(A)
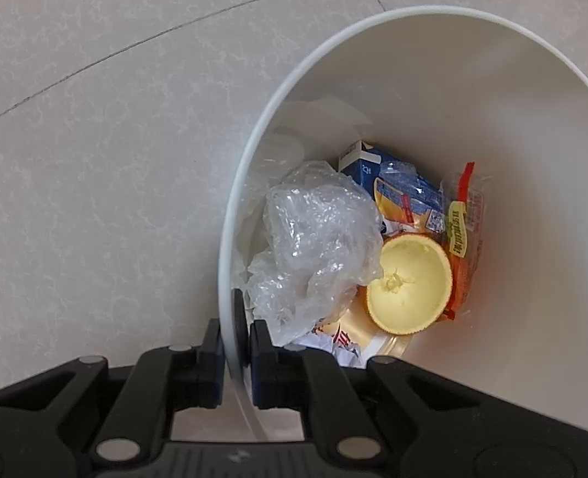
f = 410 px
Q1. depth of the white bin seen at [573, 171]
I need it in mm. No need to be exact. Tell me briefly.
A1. Roughly 203mm from the viewpoint.

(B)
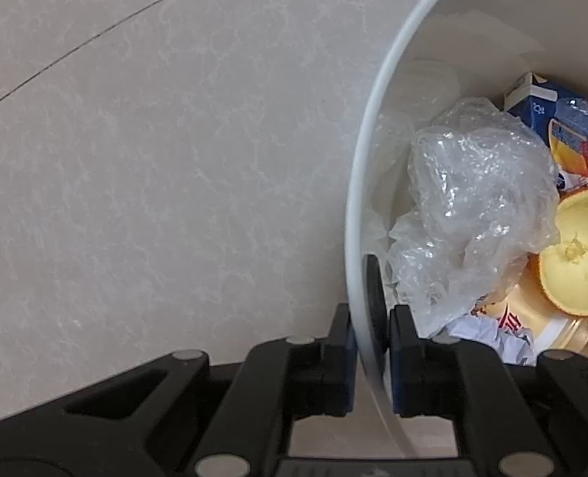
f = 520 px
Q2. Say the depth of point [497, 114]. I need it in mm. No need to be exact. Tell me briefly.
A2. The depth is 272mm.

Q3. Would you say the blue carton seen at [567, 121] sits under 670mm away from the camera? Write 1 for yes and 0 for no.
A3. 1

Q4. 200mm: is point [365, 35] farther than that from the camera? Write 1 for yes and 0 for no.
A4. 1

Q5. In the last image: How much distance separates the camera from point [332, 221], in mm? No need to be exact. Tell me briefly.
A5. 411mm from the camera.

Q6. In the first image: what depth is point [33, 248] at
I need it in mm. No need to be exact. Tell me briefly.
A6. I'd estimate 371mm.

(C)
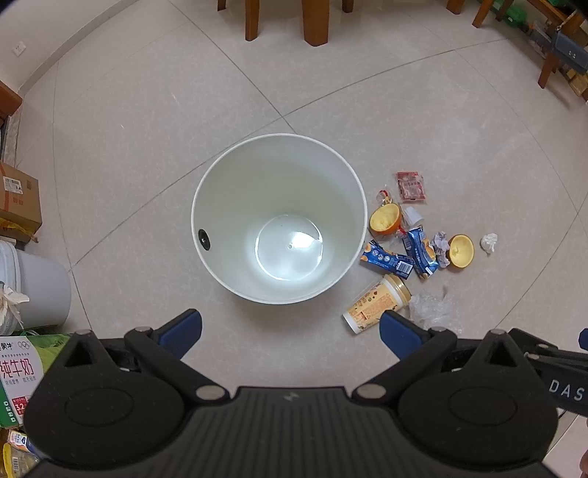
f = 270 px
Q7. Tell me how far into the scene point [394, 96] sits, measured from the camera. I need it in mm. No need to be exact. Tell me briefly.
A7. Roughly 700mm from the viewpoint.

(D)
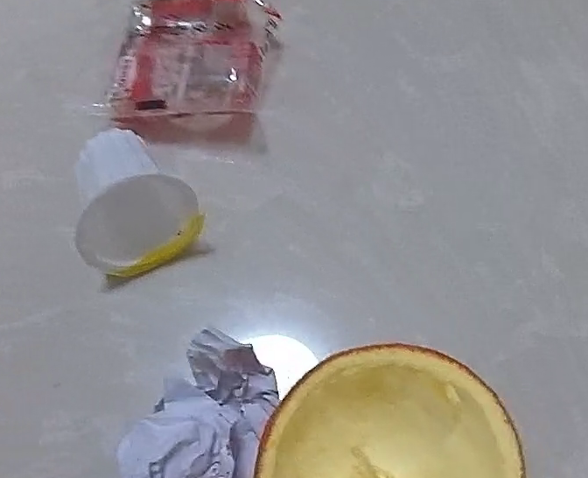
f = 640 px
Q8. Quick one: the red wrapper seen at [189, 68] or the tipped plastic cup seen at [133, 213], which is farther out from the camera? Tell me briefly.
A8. The red wrapper, I'd say.

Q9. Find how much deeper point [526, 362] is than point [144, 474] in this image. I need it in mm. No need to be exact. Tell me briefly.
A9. 55mm farther.

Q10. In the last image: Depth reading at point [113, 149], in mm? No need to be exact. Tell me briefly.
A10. Depth: 233mm.

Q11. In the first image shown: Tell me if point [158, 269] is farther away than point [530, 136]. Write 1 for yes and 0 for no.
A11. 1

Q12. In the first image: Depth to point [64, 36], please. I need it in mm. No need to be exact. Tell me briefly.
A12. Point [64, 36] sits about 388mm away.

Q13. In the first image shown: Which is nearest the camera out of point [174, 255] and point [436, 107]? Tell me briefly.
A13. Looks like point [436, 107].

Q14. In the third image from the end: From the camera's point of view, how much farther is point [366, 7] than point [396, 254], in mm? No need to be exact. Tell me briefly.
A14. Point [366, 7] is 130mm farther back.

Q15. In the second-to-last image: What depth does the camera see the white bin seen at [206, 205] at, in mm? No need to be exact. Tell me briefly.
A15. 419mm, roughly.

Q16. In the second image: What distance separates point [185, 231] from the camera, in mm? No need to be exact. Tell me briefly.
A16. 429mm or so.

